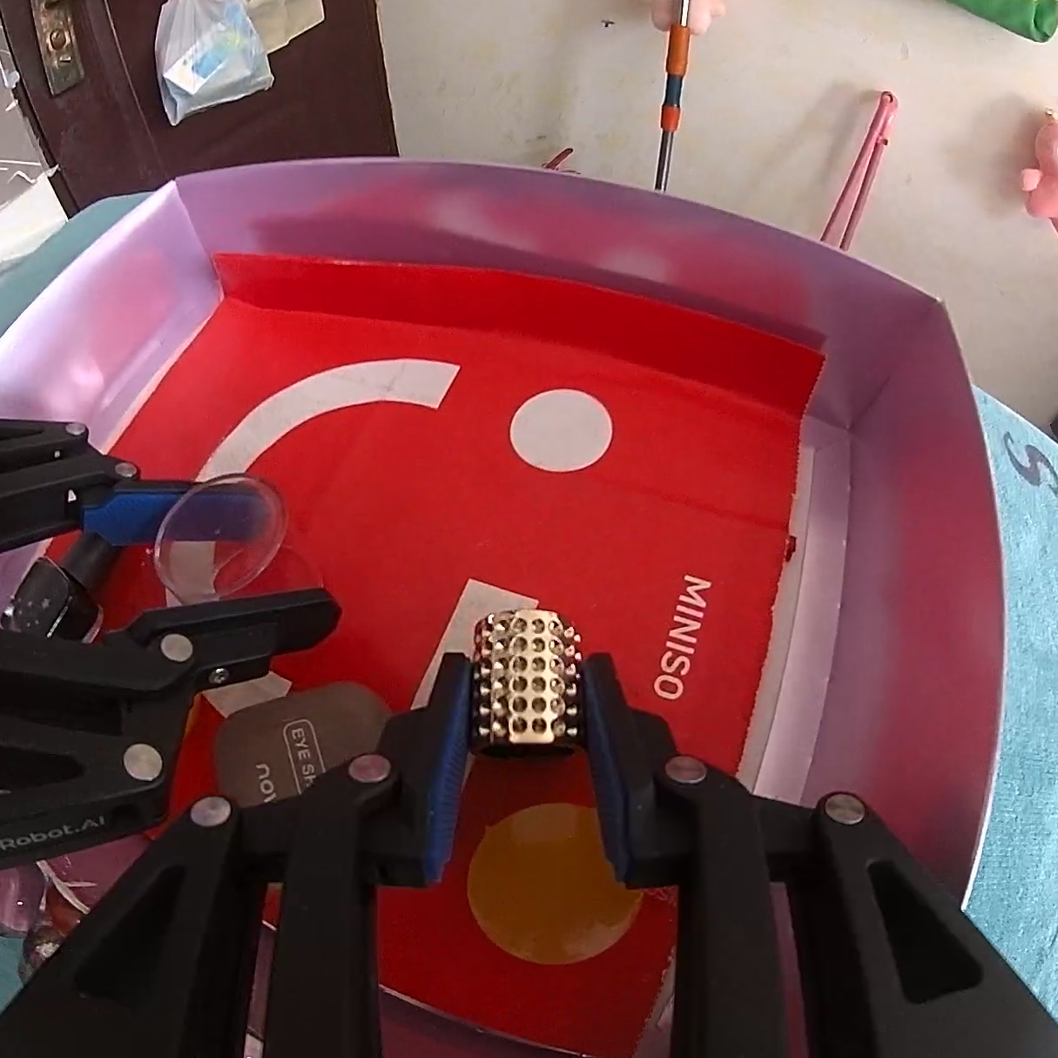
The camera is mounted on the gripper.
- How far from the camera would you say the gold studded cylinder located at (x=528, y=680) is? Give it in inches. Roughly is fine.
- About 4 in from the camera.
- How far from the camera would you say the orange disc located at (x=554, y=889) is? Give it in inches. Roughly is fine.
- About 4 in from the camera.
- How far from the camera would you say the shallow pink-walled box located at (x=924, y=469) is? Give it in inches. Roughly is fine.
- About 4 in from the camera.
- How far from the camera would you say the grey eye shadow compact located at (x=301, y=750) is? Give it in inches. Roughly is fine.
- About 4 in from the camera.
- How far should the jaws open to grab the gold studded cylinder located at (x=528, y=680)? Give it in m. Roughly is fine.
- About 0.02 m.
